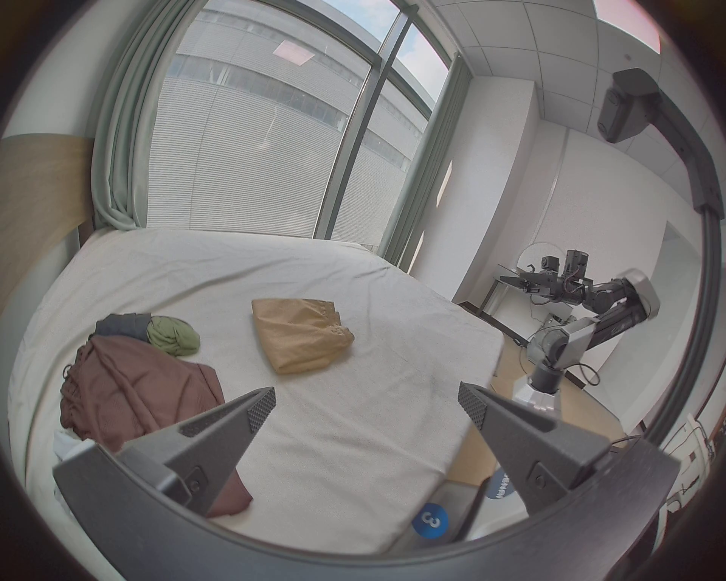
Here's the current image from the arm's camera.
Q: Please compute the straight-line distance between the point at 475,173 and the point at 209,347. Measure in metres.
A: 2.507
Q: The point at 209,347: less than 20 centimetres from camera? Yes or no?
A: no
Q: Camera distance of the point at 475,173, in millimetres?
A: 1739
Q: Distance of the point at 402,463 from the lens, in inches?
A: 11.4
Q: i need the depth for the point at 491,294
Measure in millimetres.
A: 2206
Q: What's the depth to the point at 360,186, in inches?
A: 62.9
